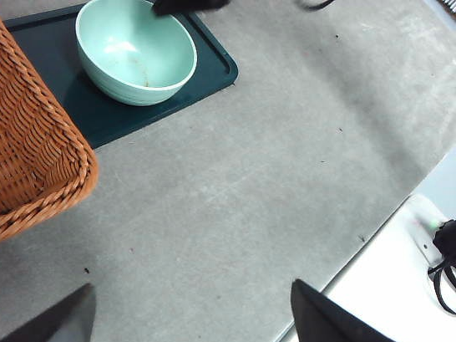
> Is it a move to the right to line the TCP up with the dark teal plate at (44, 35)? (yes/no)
No.
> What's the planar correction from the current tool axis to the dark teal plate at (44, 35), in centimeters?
Left by 16.1 cm and up by 9.4 cm.
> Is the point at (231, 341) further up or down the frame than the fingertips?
Down.
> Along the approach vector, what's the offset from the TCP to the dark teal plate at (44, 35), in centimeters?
33.8 cm.
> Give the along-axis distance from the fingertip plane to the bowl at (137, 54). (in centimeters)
36.2 cm.
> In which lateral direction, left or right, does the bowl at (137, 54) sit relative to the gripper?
Left.
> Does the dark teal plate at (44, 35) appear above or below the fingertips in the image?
Above.
